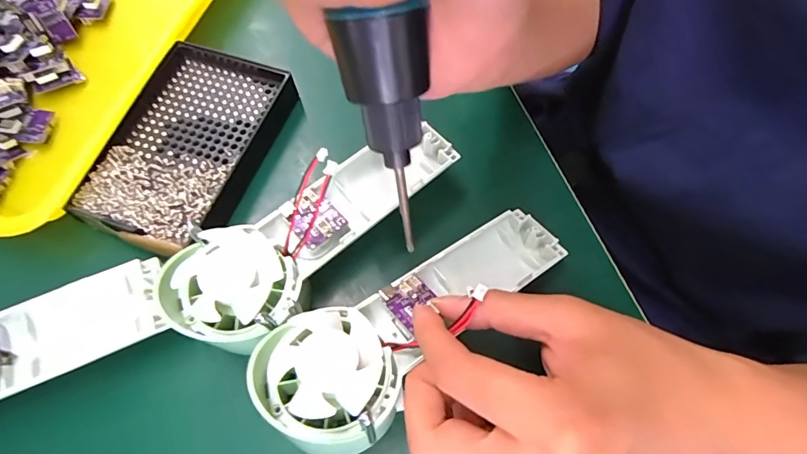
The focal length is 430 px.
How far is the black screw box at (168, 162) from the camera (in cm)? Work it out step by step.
Endpoints: (249, 60), (129, 243)
Physical size ≈ 14.2 cm
Apparent size = sqrt((249 - 129)^2 + (243 - 60)^2) = 219 px
Distance from the camera = focal length * physical size / apparent size = 430 * 14.2 / 219 = 27.9 cm
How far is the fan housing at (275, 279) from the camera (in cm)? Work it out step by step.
Endpoints: (191, 338), (424, 122)
Physical size ≈ 17.6 cm
Apparent size = sqrt((424 - 191)^2 + (338 - 122)^2) = 318 px
Distance from the camera = focal length * physical size / apparent size = 430 * 17.6 / 318 = 23.8 cm
